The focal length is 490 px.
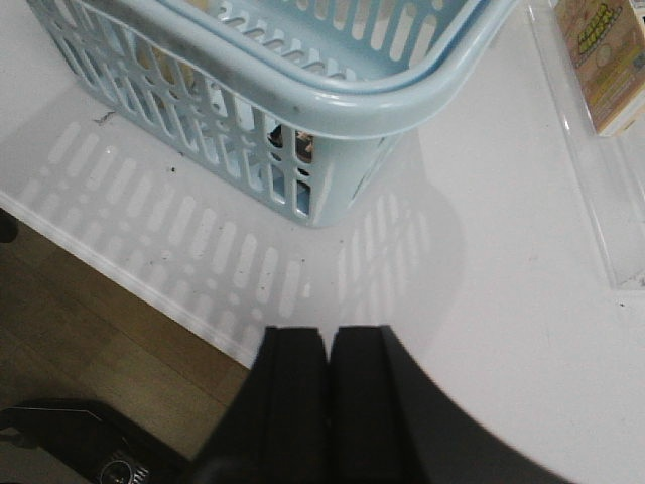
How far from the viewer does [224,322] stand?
0.34 metres

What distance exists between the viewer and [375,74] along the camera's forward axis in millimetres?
440

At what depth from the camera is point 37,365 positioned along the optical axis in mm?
1035

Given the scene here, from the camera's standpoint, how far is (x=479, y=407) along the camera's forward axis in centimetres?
33.6

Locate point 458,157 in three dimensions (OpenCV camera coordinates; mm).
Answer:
(118, -61, 422)

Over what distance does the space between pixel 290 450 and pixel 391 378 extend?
0.083 ft

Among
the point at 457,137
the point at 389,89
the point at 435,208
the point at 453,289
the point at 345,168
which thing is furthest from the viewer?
the point at 457,137

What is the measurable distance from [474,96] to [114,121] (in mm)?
312

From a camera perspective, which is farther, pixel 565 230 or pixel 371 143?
pixel 565 230

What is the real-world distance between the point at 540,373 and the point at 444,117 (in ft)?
0.73

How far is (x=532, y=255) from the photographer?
0.39m

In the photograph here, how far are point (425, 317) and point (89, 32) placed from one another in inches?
11.41

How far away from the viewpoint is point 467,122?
44.0cm

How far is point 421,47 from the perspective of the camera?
15.93 inches

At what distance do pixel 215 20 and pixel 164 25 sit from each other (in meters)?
0.02

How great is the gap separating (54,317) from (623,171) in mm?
1081

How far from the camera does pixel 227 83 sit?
0.702 feet

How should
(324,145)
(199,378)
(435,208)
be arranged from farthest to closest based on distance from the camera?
1. (199,378)
2. (435,208)
3. (324,145)

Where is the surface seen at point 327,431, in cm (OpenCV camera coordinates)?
(0.1, 3.3, 8.1)

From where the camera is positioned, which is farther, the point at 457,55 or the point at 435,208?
the point at 435,208

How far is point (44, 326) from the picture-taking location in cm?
106.9

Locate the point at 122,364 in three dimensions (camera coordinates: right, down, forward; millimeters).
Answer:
(-414, 282, 1050)

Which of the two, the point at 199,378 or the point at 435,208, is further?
the point at 199,378
